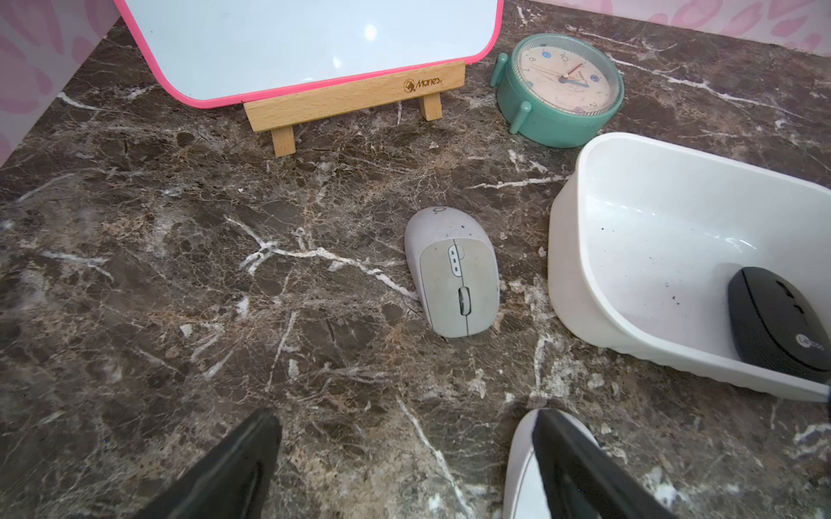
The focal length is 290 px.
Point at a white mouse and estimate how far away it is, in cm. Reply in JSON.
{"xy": [451, 258], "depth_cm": 21.0}
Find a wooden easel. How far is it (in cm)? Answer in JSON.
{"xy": [275, 114], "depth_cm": 22.6}
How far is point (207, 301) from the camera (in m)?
0.218
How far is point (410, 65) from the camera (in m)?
0.253
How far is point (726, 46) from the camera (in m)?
0.422
